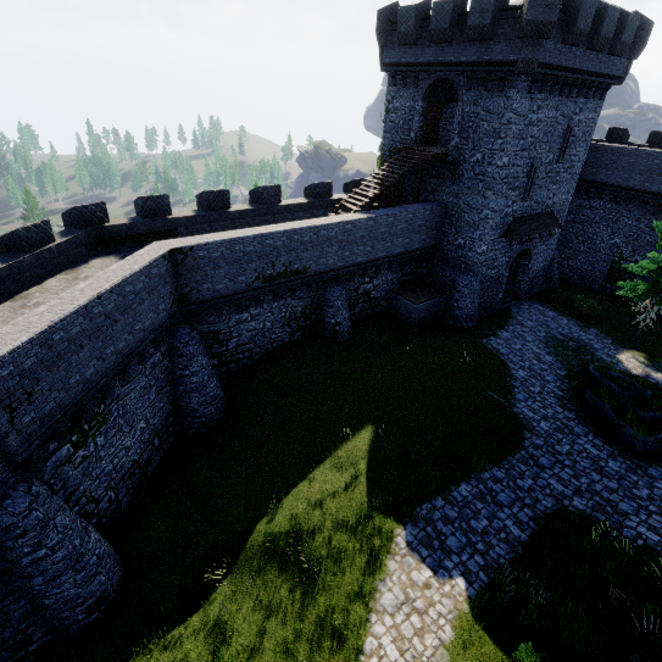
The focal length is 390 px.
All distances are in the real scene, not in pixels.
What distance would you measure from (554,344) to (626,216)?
13.5m

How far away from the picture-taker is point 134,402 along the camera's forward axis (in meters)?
15.5

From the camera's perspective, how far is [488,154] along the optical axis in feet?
68.0

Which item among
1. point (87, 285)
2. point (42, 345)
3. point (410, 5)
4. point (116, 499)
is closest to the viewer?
point (42, 345)

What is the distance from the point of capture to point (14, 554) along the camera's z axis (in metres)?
10.7

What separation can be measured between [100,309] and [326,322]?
12000mm

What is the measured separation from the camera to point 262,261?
18.2m

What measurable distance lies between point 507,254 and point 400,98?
12268mm

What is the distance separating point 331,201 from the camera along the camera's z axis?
2364cm

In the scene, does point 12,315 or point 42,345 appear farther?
point 12,315

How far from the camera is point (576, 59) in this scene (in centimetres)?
1908

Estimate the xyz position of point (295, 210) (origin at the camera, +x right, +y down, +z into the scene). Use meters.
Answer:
(-2.04, -7.05, 22.52)

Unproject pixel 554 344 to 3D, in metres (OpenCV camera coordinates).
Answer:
(13.50, 0.78, 23.10)

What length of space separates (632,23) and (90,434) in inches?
1251

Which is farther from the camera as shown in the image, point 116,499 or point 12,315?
point 116,499

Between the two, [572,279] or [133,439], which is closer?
[133,439]

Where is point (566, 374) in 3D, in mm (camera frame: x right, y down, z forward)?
(12613, 2324, 20504)

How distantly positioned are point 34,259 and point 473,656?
18614 mm

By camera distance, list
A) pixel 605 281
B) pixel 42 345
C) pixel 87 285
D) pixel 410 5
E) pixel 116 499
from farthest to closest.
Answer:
pixel 605 281 > pixel 410 5 > pixel 116 499 > pixel 87 285 > pixel 42 345

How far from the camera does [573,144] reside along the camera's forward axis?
23485mm

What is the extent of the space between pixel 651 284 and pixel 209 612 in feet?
85.3

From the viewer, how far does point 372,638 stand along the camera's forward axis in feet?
34.7

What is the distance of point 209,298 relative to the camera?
17.5m
